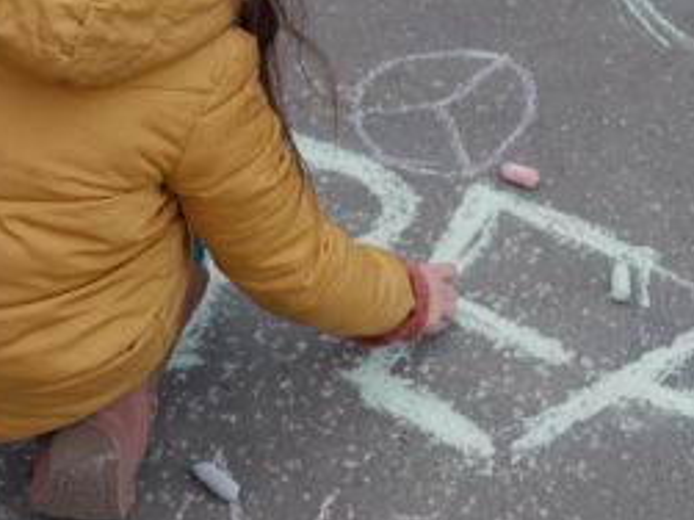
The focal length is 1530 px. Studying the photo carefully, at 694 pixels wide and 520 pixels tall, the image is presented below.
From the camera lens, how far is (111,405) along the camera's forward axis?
234 centimetres

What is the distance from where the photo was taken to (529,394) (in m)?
2.51

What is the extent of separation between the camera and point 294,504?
245 centimetres

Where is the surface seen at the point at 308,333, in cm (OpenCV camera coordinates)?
(-6, 12, 262)

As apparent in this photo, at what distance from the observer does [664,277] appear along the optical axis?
261 cm

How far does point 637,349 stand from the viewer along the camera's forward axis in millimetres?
2532

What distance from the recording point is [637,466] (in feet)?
7.94

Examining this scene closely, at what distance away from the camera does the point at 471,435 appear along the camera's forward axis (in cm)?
248

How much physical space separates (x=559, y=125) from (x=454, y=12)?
343 mm

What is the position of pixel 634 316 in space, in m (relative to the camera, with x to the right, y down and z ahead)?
(0.49, 0.10, 2.57)

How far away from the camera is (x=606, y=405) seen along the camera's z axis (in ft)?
8.14

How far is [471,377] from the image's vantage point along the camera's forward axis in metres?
2.54

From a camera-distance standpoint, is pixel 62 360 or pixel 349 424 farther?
pixel 349 424

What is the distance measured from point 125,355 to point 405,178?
78 centimetres

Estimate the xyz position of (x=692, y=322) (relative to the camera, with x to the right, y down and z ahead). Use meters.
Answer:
(0.58, 0.11, 2.55)

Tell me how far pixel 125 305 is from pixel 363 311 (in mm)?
367

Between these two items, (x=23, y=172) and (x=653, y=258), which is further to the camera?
(x=653, y=258)

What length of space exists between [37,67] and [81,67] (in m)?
0.05

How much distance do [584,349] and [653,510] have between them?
12.1 inches

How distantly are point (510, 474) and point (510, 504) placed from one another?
0.17 ft

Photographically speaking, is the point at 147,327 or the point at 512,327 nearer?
the point at 147,327
